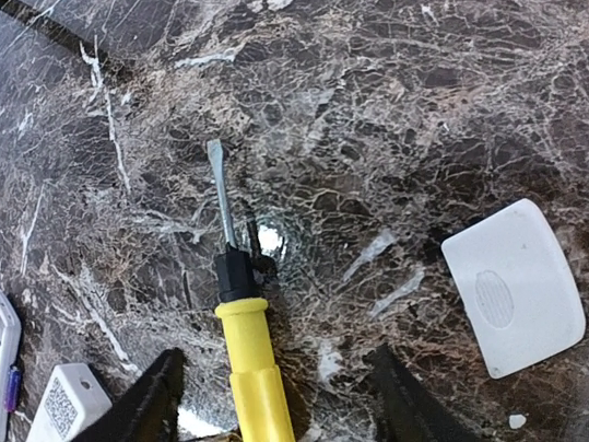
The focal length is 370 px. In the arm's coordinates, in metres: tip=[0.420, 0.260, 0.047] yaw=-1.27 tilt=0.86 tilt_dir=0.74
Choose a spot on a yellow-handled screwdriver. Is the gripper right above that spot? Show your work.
Yellow-handled screwdriver: at (257, 382)
Spot straight below the gripper: (320, 353)
Gap right in the picture ≈ -0.018 m
Gap up in the picture ≈ -0.009 m
Picture right, in the arm's axes = (cos(yaw), sin(yaw)) = (cos(-1.27), sin(-1.27)) = (0.296, -0.955)
Picture up, in the arm's axes = (-sin(yaw), cos(yaw)) = (0.955, 0.296)
Move = gap right × picture right + gap up × picture up = -0.018 × (0.296, -0.955) + (-0.009) × (0.955, 0.296) = (-0.014, 0.015) m
New position = tip + move = (0.420, 0.260) + (-0.014, 0.015) = (0.406, 0.275) m
Length of the move = √((-0.014)² + 0.015²) = 0.021 m
Lined up (within 0.02 m)? 0.021 ≥ 0.02, so no
